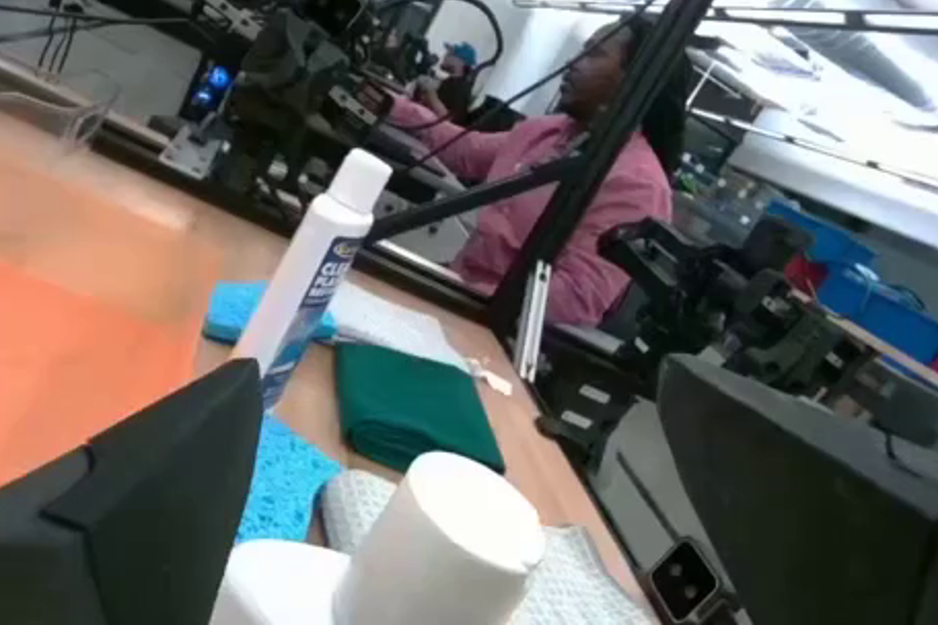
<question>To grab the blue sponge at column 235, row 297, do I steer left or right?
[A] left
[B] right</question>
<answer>A</answer>
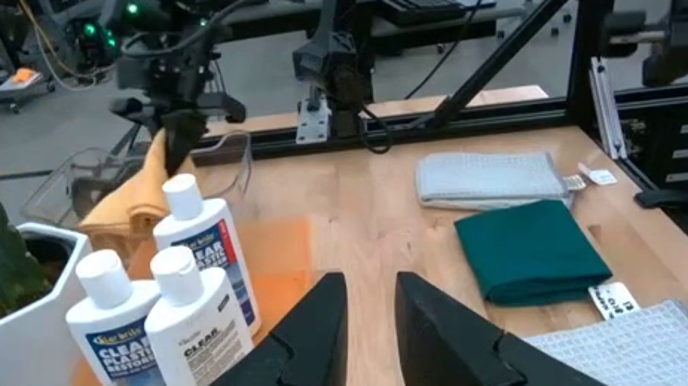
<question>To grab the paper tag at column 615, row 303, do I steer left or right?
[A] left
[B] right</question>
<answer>B</answer>
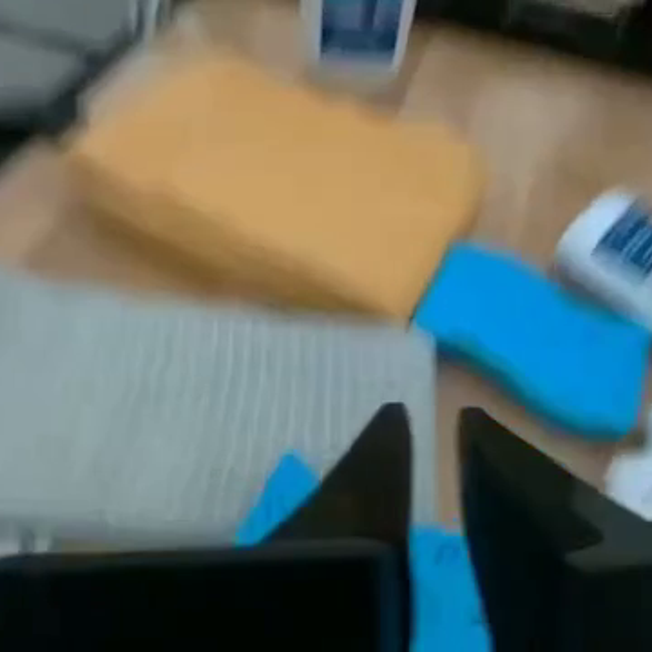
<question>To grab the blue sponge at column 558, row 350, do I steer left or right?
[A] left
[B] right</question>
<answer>B</answer>
